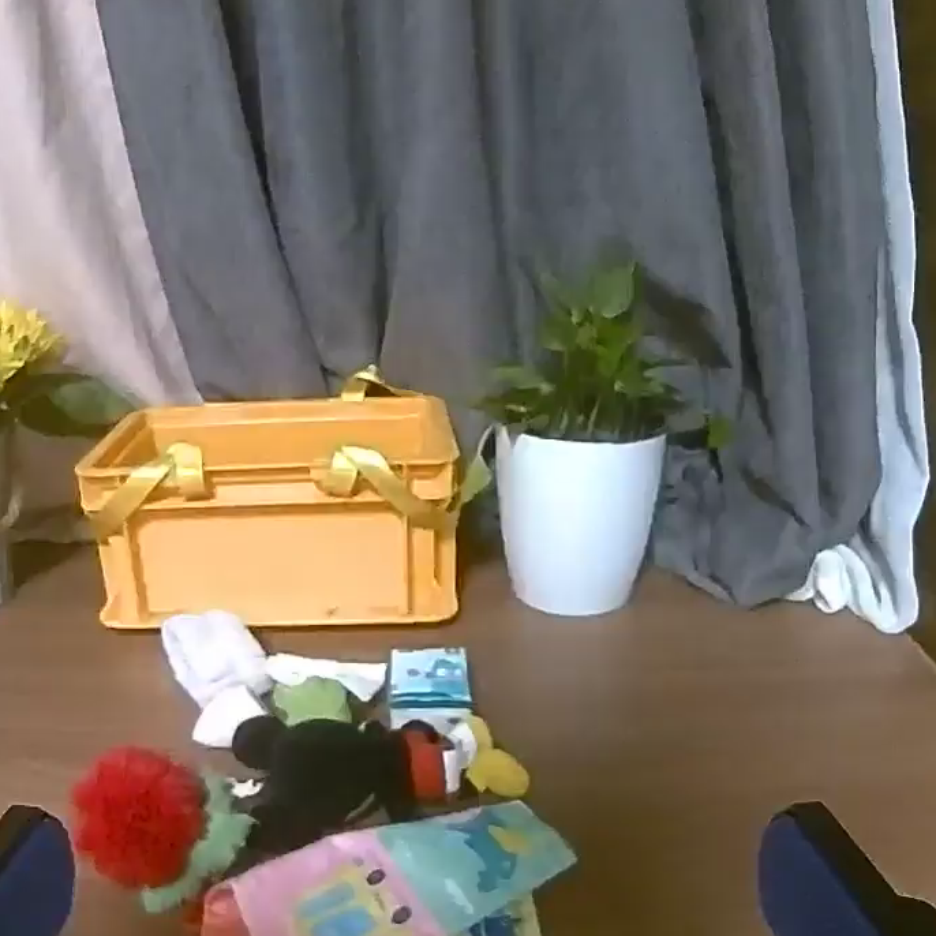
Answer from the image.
Is it untrue that the white potted plant is not right of the white sock at [218, 658]?
Yes.
From the camera's view, to catch the black plush mouse before it topples sideways into the white potted plant, put the support on its right or left side?
Right.
Which side of centre would the orange crate at [276, 515] appear on in a copy of this photo wrongly mirrored left-to-right twice, left or right?
Left.
If the red knitted flower at [137, 811] and the small blue packet at [433, 685] traded places in a tray, with the red knitted flower at [137, 811] moving to where the small blue packet at [433, 685] is, which way in the image would the red knitted flower at [137, 811] move, left or right?
Right.
Under the convention that brightness falls off with distance from the lens in a depth image, which object shows up more brightly, the white potted plant or the red knitted flower at [137, 811]?
The red knitted flower.
